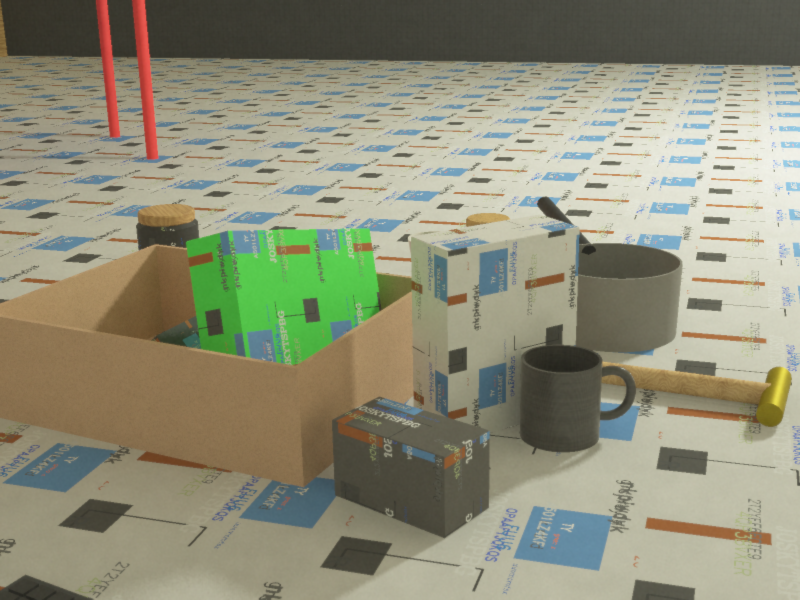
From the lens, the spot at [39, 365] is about 44.6 inches away.
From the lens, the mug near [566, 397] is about 41.7 inches away.
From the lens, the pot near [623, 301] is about 51.8 inches away.
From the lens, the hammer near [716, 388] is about 46.5 inches away.
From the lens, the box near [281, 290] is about 43.7 inches away.
